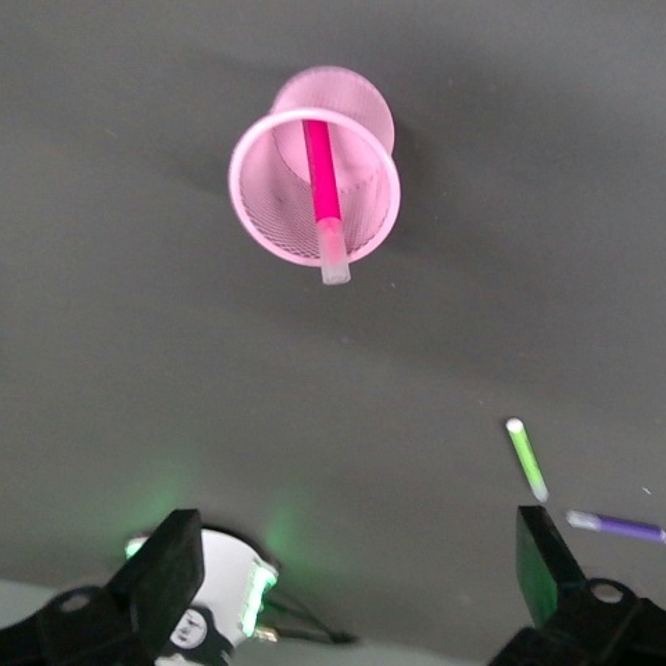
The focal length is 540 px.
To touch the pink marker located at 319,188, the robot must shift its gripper 0.032 metres to the left, 0.134 metres up and 0.146 metres forward.
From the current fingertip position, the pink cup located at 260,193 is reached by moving 0.069 metres to the left, 0.133 metres up and 0.160 metres forward.
